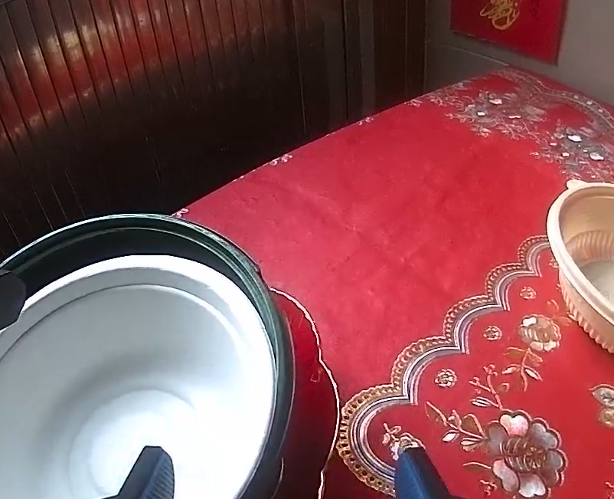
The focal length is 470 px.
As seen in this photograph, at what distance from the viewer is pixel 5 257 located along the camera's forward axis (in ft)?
1.546

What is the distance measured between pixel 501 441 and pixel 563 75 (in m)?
0.563

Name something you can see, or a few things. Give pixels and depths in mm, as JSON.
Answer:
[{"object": "big green-rimmed bowl", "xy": [267, 308], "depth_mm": 176}, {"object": "table", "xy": [442, 244], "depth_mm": 316}]

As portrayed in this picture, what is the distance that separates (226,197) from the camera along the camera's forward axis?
37.1cm

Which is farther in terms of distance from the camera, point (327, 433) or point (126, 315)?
point (126, 315)

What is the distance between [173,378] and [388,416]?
10.7cm

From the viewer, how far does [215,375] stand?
7.81 inches

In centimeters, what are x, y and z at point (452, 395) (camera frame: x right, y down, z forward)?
(7.6, 7.3, 22.8)

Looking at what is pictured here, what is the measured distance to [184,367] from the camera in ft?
0.683

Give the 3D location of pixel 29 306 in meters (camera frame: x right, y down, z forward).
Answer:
(-0.131, 0.022, 0.195)

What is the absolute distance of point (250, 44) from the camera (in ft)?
1.901

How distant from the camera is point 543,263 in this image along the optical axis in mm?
297

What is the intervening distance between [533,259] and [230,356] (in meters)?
0.224

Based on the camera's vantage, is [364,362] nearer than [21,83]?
Yes

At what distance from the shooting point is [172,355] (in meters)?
0.209

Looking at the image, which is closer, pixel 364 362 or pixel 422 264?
pixel 364 362

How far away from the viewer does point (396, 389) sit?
9.14 inches

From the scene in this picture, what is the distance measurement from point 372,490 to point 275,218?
209mm
